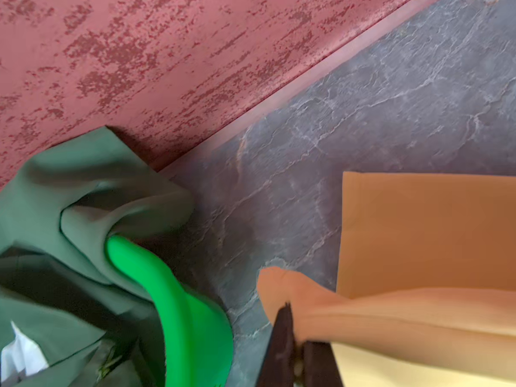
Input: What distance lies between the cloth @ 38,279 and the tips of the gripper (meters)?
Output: 0.243 m.
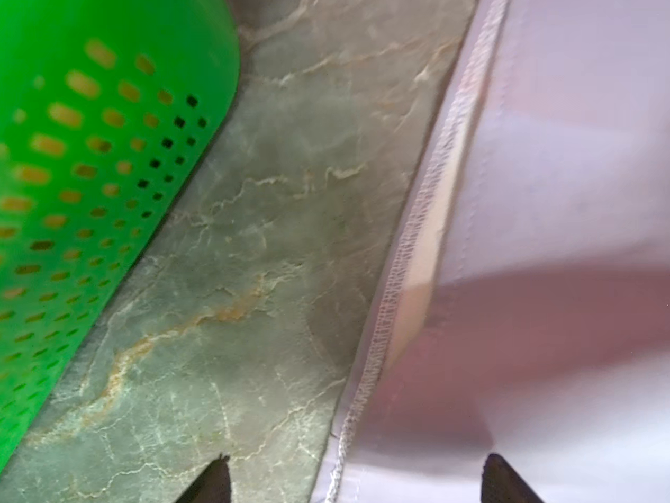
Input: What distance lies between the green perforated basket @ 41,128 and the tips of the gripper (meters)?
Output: 0.104 m.
